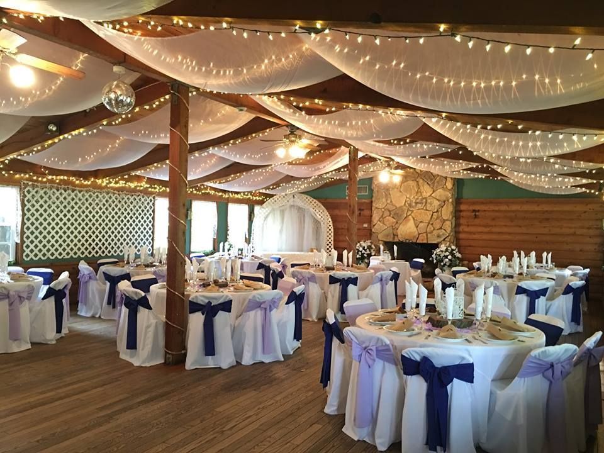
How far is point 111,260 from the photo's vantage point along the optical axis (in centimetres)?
803

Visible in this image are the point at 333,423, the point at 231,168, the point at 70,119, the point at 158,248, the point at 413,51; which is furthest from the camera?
the point at 231,168

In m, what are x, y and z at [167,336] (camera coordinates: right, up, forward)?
(-1.34, -1.10, 4.73)

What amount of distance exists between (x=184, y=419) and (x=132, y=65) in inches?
114

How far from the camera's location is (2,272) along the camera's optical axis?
5.41 metres

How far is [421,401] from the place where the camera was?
2.81m

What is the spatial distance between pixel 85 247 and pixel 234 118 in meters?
4.29

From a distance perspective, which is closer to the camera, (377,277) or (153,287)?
(153,287)

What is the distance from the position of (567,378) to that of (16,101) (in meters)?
4.59

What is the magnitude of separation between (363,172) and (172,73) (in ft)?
27.1

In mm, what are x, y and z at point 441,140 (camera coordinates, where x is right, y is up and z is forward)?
(1732, 1063, 5871)

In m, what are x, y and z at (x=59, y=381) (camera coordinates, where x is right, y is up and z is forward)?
(-2.11, -1.35, 4.14)

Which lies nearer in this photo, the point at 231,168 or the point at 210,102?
the point at 210,102

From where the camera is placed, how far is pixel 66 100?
162 inches

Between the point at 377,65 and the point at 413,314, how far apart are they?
6.40ft

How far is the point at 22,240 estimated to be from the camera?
738cm

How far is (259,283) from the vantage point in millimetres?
5391

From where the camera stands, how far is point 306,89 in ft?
14.9

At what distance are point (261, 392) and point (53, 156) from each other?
4824 millimetres

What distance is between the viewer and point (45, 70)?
3.70m

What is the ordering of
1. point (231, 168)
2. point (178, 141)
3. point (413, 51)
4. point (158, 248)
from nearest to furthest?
1. point (413, 51)
2. point (178, 141)
3. point (158, 248)
4. point (231, 168)

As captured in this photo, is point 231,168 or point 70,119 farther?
point 231,168

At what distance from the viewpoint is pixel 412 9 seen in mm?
2170
